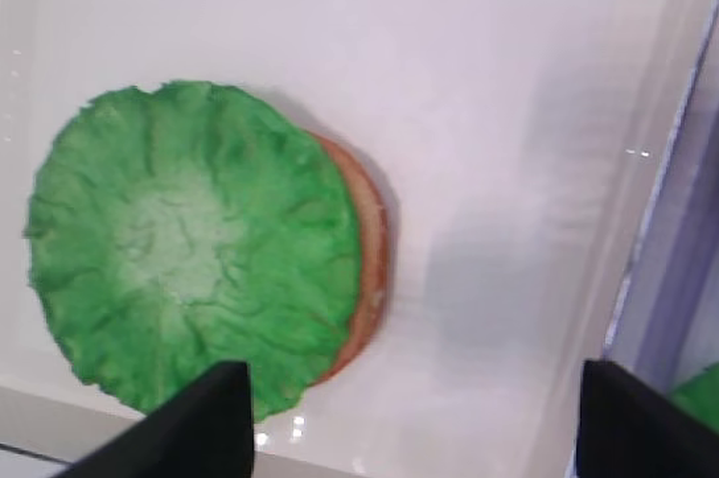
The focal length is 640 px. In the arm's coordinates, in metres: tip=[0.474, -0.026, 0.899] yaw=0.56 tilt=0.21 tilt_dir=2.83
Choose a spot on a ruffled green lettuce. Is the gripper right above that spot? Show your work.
Ruffled green lettuce: at (193, 233)
Going straight down, the gripper lands at: (456, 272)
Error right in the picture ~ -0.089 m
Error up in the picture ~ 0.016 m
Picture right, in the arm's axes = (cos(yaw), sin(yaw)) = (cos(0.56), sin(0.56)) = (0.847, 0.531)
Picture up, in the arm's axes = (-sin(yaw), cos(yaw)) = (-0.531, 0.847)
Move = error right * picture right + error up * picture up = -0.089 * (0.847, 0.531) + 0.016 * (-0.531, 0.847) = (-0.084, -0.034) m
Goal = tip + move = (0.474, -0.026) + (-0.084, -0.034) = (0.390, -0.060) m
Length of the move = sqrt((-0.084)**2 + (-0.034)**2) = 0.091 m
Lined up (within 0.02 m)? 0.091 >= 0.02, so no
